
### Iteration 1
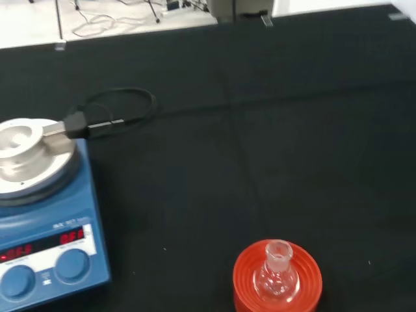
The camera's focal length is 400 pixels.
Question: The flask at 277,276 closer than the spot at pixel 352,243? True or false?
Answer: true


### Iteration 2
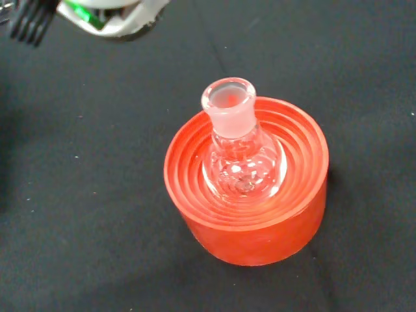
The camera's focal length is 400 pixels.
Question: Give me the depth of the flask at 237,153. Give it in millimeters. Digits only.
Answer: 217

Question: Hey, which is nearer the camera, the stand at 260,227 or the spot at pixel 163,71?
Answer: stand at 260,227


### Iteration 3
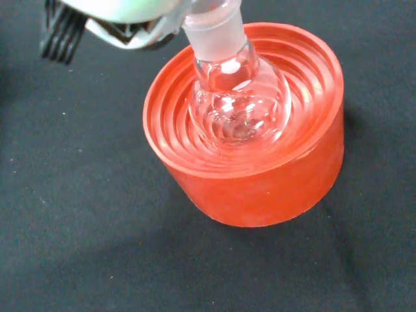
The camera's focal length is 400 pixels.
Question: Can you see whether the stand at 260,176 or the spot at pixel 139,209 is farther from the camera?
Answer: spot at pixel 139,209

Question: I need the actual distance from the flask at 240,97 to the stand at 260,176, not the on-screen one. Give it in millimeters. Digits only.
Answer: 39


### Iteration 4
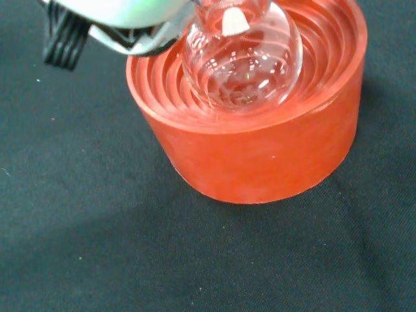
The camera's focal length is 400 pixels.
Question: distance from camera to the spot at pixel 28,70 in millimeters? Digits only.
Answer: 267

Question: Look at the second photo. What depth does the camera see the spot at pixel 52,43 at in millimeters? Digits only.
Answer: 430

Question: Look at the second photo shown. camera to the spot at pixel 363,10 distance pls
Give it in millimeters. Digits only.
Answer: 362

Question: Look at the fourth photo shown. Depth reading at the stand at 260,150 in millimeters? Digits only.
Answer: 138

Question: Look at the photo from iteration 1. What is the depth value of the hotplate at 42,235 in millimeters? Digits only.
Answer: 489

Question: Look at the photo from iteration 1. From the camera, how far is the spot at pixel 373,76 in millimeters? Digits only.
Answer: 787

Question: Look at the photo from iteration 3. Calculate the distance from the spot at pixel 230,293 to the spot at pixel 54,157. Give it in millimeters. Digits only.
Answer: 155

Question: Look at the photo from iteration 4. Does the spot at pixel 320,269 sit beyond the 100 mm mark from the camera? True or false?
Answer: true

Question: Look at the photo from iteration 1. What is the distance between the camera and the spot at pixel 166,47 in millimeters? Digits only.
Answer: 908

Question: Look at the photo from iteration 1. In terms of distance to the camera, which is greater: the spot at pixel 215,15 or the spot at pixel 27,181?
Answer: spot at pixel 215,15

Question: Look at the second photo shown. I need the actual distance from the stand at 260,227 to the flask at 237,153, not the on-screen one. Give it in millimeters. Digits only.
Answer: 42

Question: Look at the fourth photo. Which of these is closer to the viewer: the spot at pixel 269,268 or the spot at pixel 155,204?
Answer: spot at pixel 269,268

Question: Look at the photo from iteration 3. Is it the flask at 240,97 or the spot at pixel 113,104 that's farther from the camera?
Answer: spot at pixel 113,104

